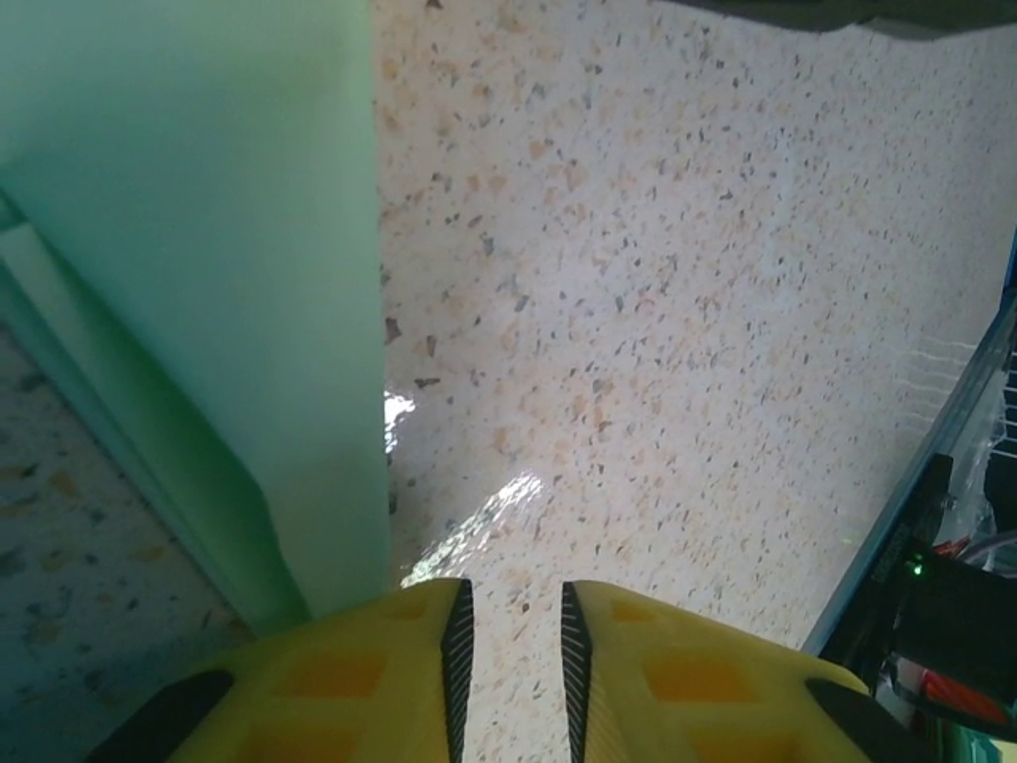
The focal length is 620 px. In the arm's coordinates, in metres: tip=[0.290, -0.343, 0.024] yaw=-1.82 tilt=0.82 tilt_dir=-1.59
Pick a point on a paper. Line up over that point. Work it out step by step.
Paper: pixel (208, 271)
Spot straight below the gripper: (456, 570)
Gap right in the image ≈ -0.033 m
Gap up in the image ≈ 0.052 m
Image right, in the arm's axes = (cos(yaw), sin(yaw)) = (cos(-1.82), sin(-1.82)) = (-0.247, -0.969)
Image up, in the arm's axes = (-sin(yaw), cos(yaw)) = (0.969, -0.247)
Move = gap right × image right + gap up × image up = -0.033 × (-0.247, -0.969) + 0.052 × (0.969, -0.247) = (0.059, 0.019) m
New position = tip + move = (0.290, -0.343) + (0.059, 0.019) = (0.349, -0.324) m
Distance to move = √(0.059² + 0.019²) = 0.062 m
Lined up to begin with (within 0.02 m)? 0.062 ≥ 0.02, so no
